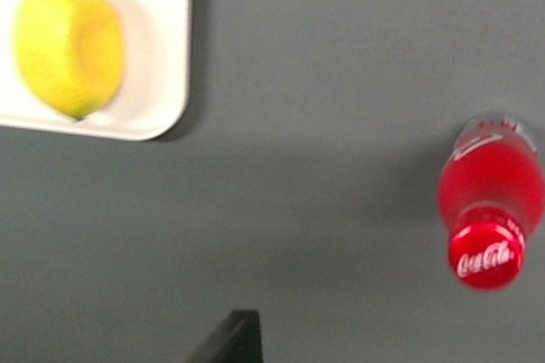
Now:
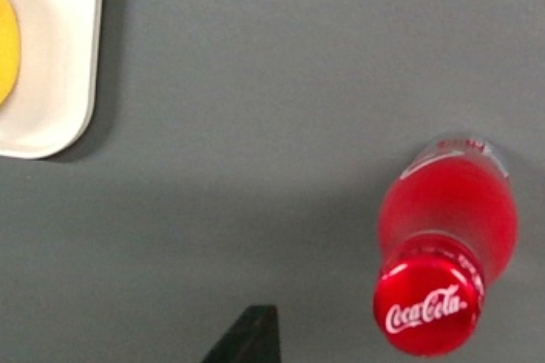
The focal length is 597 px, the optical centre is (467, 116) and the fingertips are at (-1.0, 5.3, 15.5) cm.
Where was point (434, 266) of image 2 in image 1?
[491, 229]
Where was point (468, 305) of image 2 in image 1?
[515, 255]
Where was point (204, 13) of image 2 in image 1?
[275, 14]
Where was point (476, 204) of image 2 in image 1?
[516, 180]
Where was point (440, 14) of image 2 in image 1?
[476, 12]
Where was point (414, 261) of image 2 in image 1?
[476, 225]
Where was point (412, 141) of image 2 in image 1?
[454, 120]
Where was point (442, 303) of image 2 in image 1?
[497, 253]
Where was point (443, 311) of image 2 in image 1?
[497, 259]
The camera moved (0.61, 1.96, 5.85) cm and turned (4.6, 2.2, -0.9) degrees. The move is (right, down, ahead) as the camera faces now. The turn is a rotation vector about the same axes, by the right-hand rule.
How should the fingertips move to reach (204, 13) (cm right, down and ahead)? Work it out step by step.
In image 1: (275, 14)
Lens distortion: small
Corrected for the turn = (275, 14) rotated by (-4.6, -2.2, 0.9) degrees = (253, 59)
Disparity in x = 253 - 204 = 49 px
Pixels from centre = 253 - 467 = -214 px
Depth = (focal length * move right - pixels from centre * move ahead) / disparity = (597 * 0.61 - (-214) * 5.85) / 49 = (364.17 - (-1251.9)) / 49 = 1616.07 / 49 = 33.0 cm
Right of the camera: about -14.6 cm
Down from the camera: about -5.8 cm
From the fingertips = (right, down, depth) - fingertips = (-14.6, -5.8, 33.0) - (-1.0, 5.3, 15.5) = (-13.6, -11.1, 17.5) cm
Is that point where the fingertips would close? no
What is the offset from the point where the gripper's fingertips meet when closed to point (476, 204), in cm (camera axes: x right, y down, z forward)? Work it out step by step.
In image 1: (516, 180)
Lens distortion: small
Corrected for the turn = (516, 180) rotated by (-4.6, -2.2, 0.9) degrees = (492, 229)
Disparity in y = 229 - 204 = 25 px
Pixels from centre = 229 - 116 = 113 px
Depth = (focal length * move down - pixels from centre * move ahead) / disparity = (597 * 1.96 - 113 * 5.85) / 25 = (1170.12 - 661.05) / 25 = 509.07 / 25 = 20.4 cm
Right of the camera = (x - centre x) * depth / focal length = (476 - 467) * 20.4 / 597 = 0.3 cm
Down from the camera = (y - centre y) * depth / focal length = (204 - 116) * 20.4 / 597 = 3.0 cm
From the fingertips = (right, down, depth) - fingertips = (0.3, 3.0, 20.4) - (-1.0, 5.3, 15.5) = (1.3, -2.3, 4.9) cm
Is that point where the fingertips would close? no
